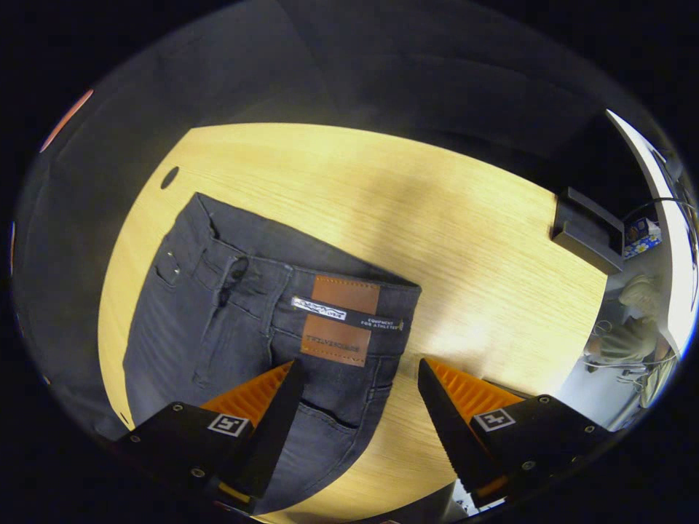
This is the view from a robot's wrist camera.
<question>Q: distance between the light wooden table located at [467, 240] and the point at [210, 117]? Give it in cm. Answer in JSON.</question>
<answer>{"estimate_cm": 66.9}</answer>
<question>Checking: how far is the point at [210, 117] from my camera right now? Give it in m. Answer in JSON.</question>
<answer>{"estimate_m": 0.419}</answer>
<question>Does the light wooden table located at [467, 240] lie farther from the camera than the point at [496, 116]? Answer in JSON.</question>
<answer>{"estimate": false}</answer>
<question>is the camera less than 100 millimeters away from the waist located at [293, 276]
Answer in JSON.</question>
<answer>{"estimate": false}</answer>
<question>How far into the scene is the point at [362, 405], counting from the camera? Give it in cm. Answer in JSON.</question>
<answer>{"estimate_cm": 13.1}</answer>
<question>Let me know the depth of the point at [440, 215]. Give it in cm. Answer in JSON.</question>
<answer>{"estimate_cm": 17.3}</answer>
